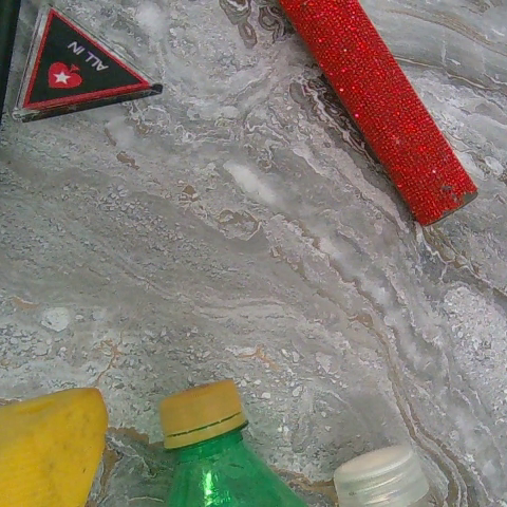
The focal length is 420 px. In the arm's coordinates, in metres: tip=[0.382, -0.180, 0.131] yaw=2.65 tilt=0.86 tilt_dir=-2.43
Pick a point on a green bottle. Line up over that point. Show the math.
Green bottle: at (210, 465)
Going straight down, the gripper lands at: (237, 405)
Error right in the picture ~ -0.008 m
Error up in the picture ~ -0.020 m
Picture right, in the arm's axes = (cos(yaw), sin(yaw)) = (cos(2.65), sin(2.65)) = (-0.882, 0.472)
Picture up, in the arm's axes = (-sin(yaw), cos(yaw)) = (-0.472, -0.882)
Move = error right * picture right + error up * picture up = -0.008 * (-0.882, 0.472) + (-0.020) * (-0.472, -0.882) = (0.016, 0.014) m
Target = tip + move = (0.382, -0.180) + (0.016, 0.014) = (0.398, -0.166) m
Distance to move = sqrt(0.016**2 + 0.014**2) = 0.021 m
Lined up to begin with (within 0.02 m)? 0.021 >= 0.02, so no
